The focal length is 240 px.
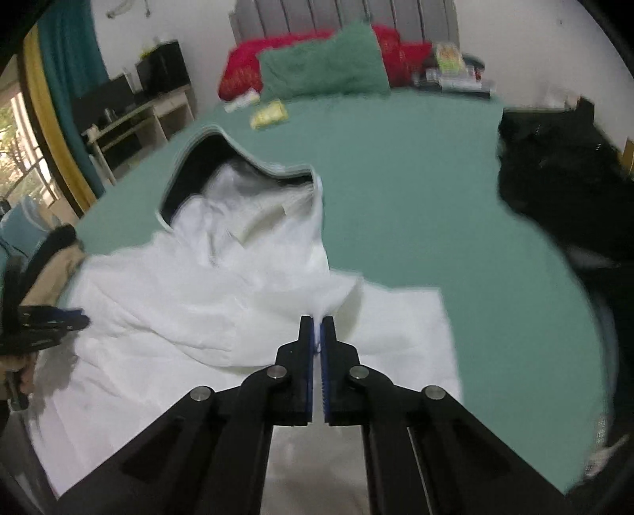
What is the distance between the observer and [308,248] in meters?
0.234

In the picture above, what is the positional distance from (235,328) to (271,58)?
1.268 meters

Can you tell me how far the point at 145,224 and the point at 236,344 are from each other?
14.19 inches

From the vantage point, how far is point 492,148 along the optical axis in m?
0.370

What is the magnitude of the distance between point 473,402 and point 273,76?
1279mm

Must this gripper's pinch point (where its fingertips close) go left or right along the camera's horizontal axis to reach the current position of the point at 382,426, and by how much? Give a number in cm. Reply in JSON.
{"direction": "right", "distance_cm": 1.8}

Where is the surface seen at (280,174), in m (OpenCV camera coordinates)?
(-0.041, -0.108, 0.287)

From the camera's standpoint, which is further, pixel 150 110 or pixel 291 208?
pixel 150 110

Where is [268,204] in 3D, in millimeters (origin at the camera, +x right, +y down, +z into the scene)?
(-53, -67, 276)

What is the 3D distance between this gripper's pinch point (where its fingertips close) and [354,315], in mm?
58

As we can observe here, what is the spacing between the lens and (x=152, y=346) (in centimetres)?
18.7

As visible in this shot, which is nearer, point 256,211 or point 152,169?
point 256,211

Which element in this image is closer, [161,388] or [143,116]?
[161,388]

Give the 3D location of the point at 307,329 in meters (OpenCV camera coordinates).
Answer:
(-0.003, 0.032, 0.114)

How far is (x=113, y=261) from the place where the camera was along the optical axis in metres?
0.281

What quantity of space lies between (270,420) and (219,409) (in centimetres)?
1.7

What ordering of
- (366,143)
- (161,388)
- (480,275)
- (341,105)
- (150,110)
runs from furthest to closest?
(150,110) → (341,105) → (366,143) → (480,275) → (161,388)

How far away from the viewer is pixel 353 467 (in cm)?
11.7

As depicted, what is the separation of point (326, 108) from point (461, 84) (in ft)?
2.058

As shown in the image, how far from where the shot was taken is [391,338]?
0.535 ft

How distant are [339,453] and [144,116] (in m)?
2.036

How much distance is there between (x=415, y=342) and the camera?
0.526ft

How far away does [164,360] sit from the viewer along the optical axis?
0.177 m

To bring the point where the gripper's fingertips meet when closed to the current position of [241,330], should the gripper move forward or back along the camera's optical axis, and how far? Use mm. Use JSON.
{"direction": "forward", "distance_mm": 54}

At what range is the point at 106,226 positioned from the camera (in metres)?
0.442

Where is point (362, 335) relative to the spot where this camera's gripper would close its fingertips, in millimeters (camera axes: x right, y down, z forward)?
(35, 17, 39)

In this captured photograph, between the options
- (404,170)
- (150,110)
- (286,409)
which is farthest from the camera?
(150,110)
